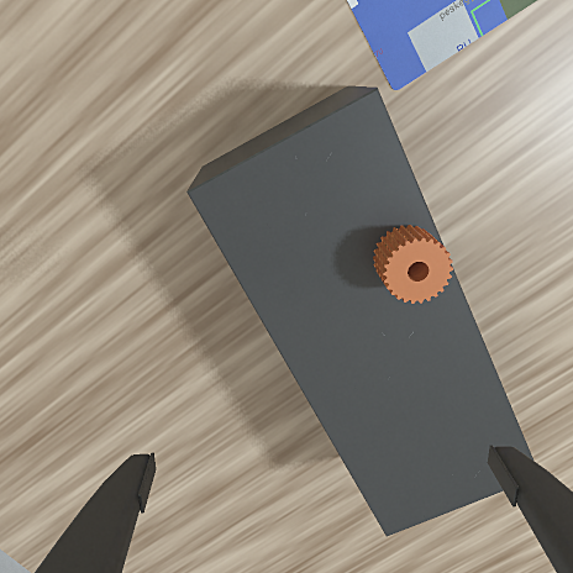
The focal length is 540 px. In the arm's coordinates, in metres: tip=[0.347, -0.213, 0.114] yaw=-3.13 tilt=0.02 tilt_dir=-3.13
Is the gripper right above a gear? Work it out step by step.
Gear: at (406, 252)
Spot straight below the gripper: (289, 276)
Offset right in the picture ≈ 0.045 m
Offset up in the picture ≈ 0.015 m
Picture right, in the arm's axes = (cos(yaw), sin(yaw)) = (cos(-3.13), sin(-3.13)) = (-1.000, -0.012)
Picture up, in the arm's axes = (-sin(yaw), cos(yaw)) = (0.012, -1.000)
Move = offset right × picture right + offset up × picture up = 0.045 × (-1.000, -0.012) + 0.015 × (0.012, -1.000) = (-0.045, -0.016) m
Goal = tip + move = (0.347, -0.213) + (-0.045, -0.016) = (0.302, -0.229) m
Distance to move = √((-0.045)² + (-0.016)²) = 0.048 m
Lined up (within 0.02 m)? 0.048 ≥ 0.02, so no
